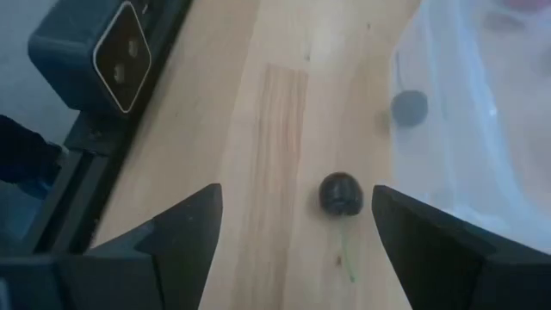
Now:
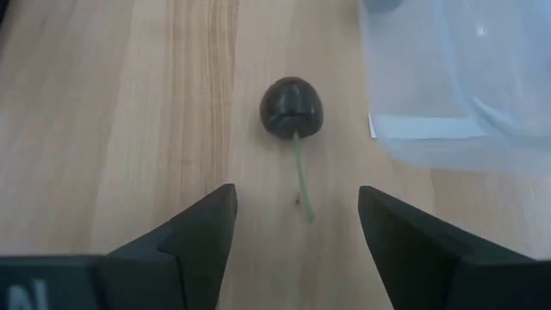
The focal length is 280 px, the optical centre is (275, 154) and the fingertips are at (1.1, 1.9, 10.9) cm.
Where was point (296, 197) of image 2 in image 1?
[337, 259]
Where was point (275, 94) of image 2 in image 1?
[330, 183]
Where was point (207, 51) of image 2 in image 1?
[281, 140]
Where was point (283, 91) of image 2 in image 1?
[336, 183]
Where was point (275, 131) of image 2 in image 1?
[328, 209]
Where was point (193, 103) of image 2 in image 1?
[269, 180]
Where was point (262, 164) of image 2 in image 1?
[314, 231]
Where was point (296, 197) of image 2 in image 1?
[337, 259]
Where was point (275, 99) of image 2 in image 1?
[330, 187]
